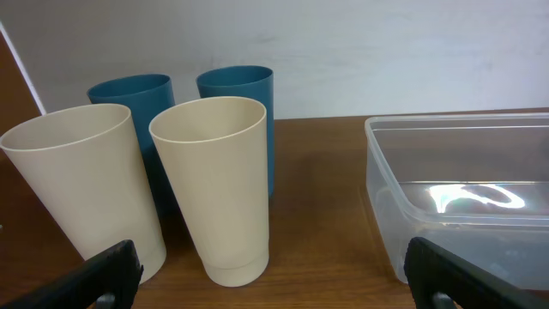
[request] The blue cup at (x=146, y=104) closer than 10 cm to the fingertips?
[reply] no
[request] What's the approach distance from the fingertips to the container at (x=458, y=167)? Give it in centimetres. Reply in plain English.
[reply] Still 25.9 cm.
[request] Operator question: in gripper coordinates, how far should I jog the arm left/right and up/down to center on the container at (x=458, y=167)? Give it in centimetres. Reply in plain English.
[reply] You'd move 24.8 cm to the right and 10.8 cm down.
